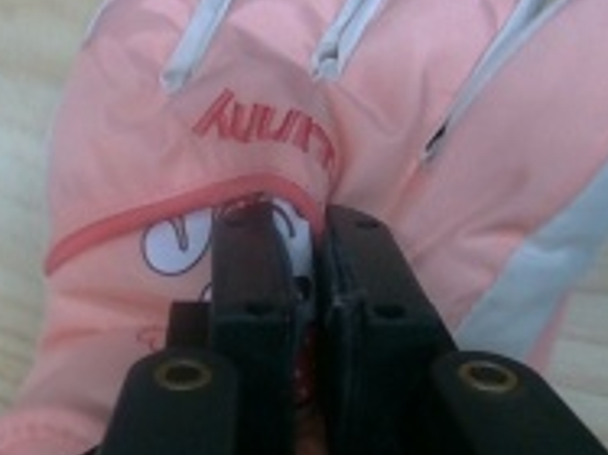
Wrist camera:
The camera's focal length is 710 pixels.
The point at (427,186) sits 119 mm from the camera.
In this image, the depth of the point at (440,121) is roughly 123 mm.
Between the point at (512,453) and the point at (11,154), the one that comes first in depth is the point at (512,453).
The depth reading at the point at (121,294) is 111 mm.
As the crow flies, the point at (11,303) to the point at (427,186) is 84 mm.
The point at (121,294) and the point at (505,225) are 61 mm apart.
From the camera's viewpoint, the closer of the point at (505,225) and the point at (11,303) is the point at (505,225).
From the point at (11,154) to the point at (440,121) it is 91 mm.
